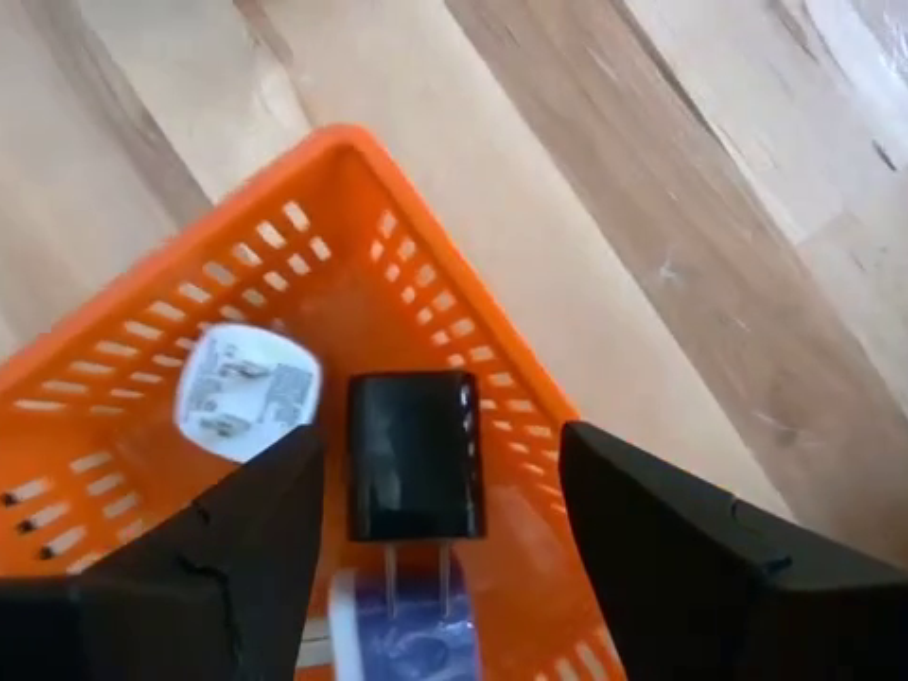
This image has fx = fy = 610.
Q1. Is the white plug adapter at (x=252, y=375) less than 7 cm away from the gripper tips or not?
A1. yes

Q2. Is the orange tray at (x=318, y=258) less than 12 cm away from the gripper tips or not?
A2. yes

